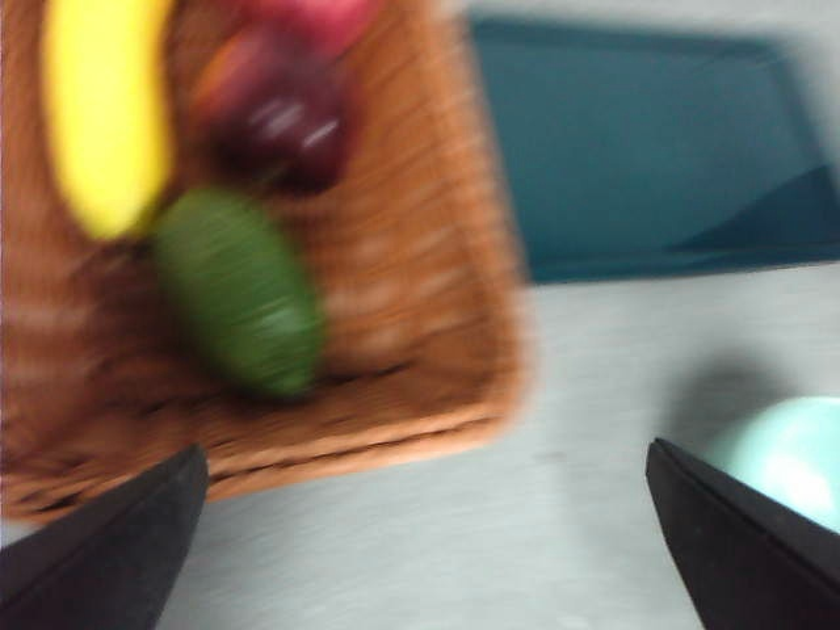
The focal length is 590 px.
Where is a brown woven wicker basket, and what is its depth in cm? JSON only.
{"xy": [410, 250], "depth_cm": 27.7}
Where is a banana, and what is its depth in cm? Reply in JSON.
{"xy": [106, 118], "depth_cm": 23.4}
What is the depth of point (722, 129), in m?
0.39
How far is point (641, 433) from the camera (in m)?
0.31
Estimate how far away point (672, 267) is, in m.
0.34
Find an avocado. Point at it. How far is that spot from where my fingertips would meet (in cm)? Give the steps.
Where the fingertips would meet: pixel (434, 458), depth ≈ 12.3 cm
Avocado: pixel (240, 292), depth ≈ 22.1 cm
Ahead = object depth - fingertip depth = 22.1 - 12.3 = 9.8 cm
Right of the fingertips ≈ -7.1 cm
Down from the fingertips ≈ -3.8 cm
Straight-line distance = sqrt(ahead^2 + right^2 + down^2) = sqrt(9.8^2 + (-7.1)^2 + (-3.8)^2) = 12.7 cm
